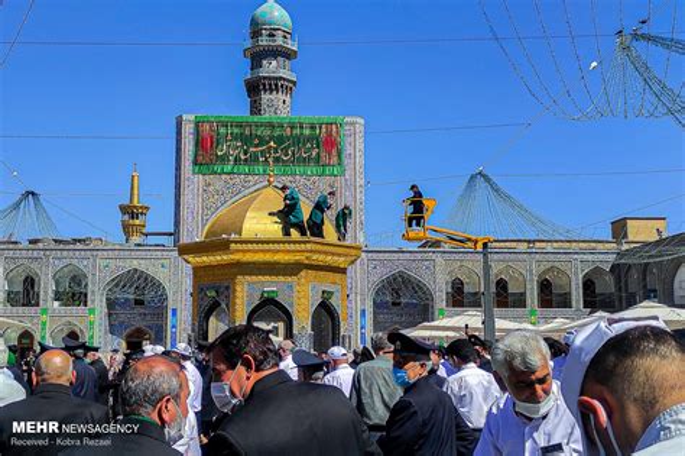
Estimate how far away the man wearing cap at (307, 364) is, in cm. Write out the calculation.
Edge pixels: (293, 362), (327, 362)
Actual span: about 25.1 cm
Span in pixels = 327 - 293 = 34 px
Focal length: about 790 px
Depth = focal length * actual span / span in pixels = 790 * 25.1 / 34 = 583.2 cm
